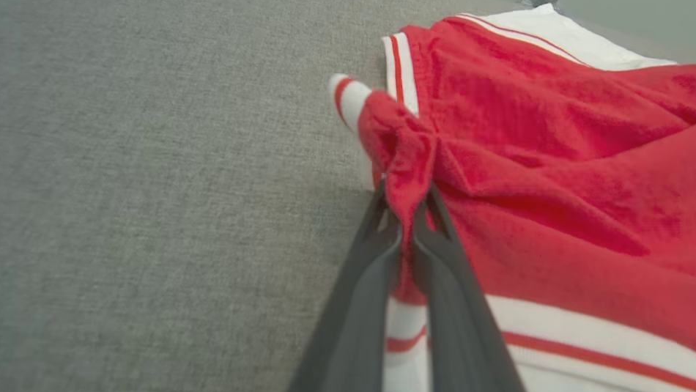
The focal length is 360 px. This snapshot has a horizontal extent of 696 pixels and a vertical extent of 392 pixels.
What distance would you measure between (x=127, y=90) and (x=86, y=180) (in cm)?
4.4

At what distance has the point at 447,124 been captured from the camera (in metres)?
0.16

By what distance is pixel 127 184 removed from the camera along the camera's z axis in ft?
0.43

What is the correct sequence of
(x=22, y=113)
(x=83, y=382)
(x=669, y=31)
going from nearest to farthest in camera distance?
(x=83, y=382), (x=22, y=113), (x=669, y=31)

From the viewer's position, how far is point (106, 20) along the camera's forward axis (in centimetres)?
17.4

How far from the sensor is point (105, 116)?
0.477 ft

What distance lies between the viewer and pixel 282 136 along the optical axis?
0.494 feet

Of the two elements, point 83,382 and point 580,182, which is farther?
point 580,182

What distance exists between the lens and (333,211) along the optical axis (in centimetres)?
13.6

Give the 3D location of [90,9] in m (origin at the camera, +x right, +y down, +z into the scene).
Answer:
(-0.126, -0.091, 0.178)

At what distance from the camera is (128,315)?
112 millimetres

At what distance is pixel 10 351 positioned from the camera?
0.10m

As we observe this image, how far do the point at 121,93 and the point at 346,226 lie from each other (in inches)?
4.22

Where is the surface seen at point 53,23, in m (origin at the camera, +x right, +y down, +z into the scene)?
(-0.137, -0.080, 0.170)

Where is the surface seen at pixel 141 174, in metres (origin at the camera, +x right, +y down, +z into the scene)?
(-0.073, -0.008, 0.134)

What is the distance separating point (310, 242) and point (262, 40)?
4.46 inches

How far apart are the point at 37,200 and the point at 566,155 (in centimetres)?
20.9

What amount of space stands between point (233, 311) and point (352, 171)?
0.214 ft

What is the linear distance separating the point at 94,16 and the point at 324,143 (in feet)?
0.43

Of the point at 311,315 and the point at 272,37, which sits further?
the point at 272,37

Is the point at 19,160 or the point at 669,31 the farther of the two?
the point at 669,31

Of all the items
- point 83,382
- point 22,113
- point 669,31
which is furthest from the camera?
point 669,31

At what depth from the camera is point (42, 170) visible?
0.430 ft
